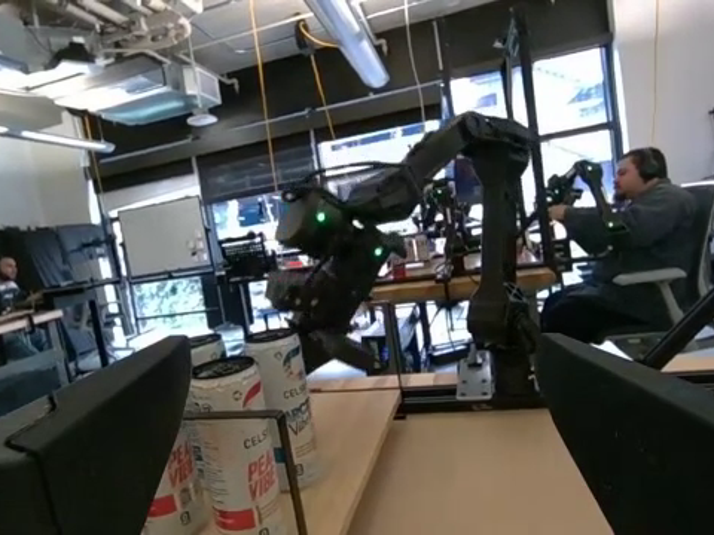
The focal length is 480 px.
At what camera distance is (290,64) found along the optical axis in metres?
5.063

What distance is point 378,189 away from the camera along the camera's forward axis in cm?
53.7

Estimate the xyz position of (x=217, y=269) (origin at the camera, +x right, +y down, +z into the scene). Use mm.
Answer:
(-1405, 22, 4736)

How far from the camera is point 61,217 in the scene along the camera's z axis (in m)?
4.636

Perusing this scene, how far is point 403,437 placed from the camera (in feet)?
2.225

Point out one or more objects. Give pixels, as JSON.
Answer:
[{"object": "table", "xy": [515, 280]}]

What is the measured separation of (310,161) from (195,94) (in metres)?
1.321

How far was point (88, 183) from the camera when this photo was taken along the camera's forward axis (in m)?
5.023

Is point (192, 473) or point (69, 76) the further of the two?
point (69, 76)

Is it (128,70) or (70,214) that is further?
(70,214)

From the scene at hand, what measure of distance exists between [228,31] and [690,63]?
12.785 ft

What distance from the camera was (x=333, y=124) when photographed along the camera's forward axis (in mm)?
4984

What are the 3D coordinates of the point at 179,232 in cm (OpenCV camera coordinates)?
(-178.8, -35.1, 469.1)

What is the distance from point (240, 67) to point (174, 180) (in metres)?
1.411

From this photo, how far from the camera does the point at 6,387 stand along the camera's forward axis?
2.802 m

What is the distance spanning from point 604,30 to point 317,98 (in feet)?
8.698

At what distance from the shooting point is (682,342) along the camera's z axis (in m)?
0.677

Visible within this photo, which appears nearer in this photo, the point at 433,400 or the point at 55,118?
the point at 433,400
